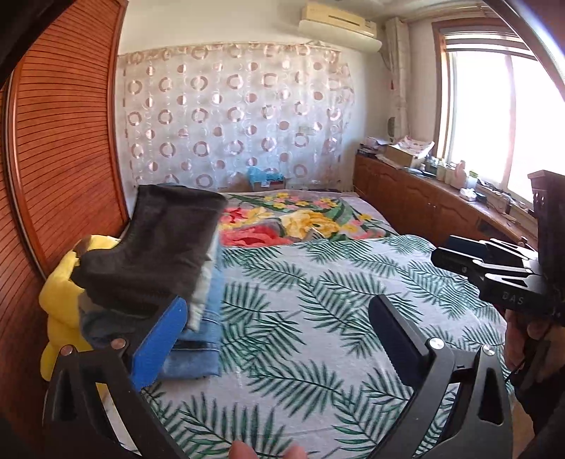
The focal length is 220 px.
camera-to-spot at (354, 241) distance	0.460 m
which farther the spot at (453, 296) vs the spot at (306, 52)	The spot at (306, 52)
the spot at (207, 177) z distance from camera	1.895 m
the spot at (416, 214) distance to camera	1.416 m
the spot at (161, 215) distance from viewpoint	0.255 m
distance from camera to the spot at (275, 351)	0.241 m
